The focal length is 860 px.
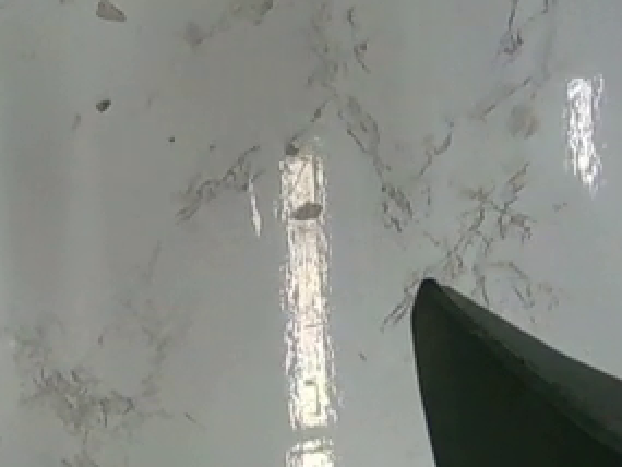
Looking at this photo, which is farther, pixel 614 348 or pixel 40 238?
pixel 614 348

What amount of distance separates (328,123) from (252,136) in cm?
3.0

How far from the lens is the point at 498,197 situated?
351mm

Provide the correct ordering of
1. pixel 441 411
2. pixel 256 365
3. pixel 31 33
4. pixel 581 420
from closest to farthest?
pixel 581 420, pixel 441 411, pixel 31 33, pixel 256 365

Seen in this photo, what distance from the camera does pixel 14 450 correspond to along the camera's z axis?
1.004 feet

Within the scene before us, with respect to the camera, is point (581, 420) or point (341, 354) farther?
point (341, 354)

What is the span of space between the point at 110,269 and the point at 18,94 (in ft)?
0.234

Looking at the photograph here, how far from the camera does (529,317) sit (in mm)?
362

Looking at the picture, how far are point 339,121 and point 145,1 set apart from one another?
0.085 meters

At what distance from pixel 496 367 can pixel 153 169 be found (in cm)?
21.4

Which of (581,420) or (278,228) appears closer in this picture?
(581,420)

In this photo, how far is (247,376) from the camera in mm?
329

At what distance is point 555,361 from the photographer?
0.113 metres

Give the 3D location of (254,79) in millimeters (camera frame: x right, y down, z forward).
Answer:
(-21, -57, 316)

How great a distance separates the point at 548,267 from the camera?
1.185 ft

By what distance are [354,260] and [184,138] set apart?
8.1 cm

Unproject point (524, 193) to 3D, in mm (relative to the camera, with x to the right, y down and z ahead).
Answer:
(83, -16, 354)

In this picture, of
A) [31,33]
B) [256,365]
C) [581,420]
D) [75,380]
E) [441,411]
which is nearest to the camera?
[581,420]

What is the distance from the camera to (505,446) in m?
0.113

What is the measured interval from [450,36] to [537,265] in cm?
9.9

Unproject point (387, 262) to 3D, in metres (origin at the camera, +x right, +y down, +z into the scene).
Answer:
(0.029, 0.011, 0.340)

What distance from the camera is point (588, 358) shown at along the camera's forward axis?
37.2 cm

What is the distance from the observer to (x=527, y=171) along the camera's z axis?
35.3cm
